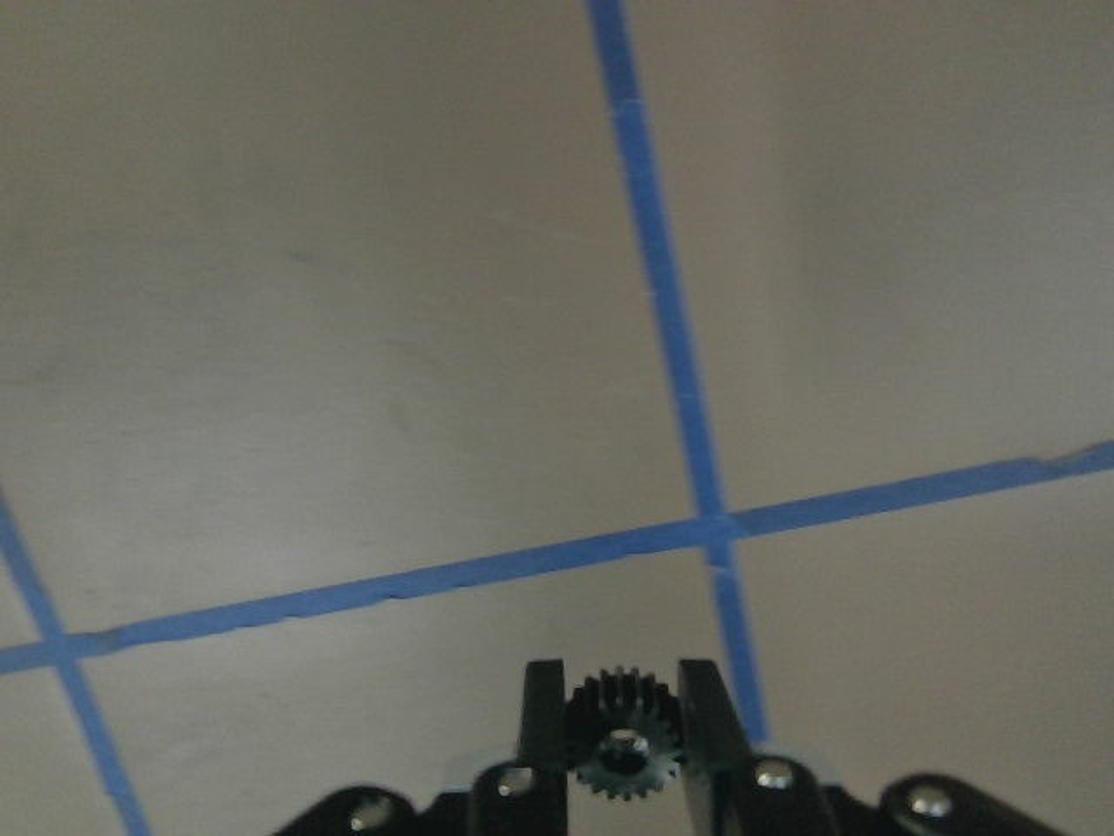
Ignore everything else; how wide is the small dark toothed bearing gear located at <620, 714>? 2cm
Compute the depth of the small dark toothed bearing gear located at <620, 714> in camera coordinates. 13cm
